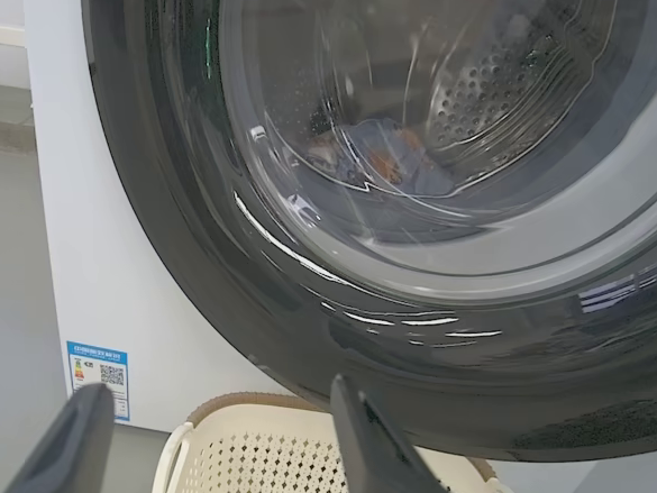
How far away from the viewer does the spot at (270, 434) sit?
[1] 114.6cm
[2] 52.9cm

2

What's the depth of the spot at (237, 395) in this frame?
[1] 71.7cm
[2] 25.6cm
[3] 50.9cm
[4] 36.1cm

3

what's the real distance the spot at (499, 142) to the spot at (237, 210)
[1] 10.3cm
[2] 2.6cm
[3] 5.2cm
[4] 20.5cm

4

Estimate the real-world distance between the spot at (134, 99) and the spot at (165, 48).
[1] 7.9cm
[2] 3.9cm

2

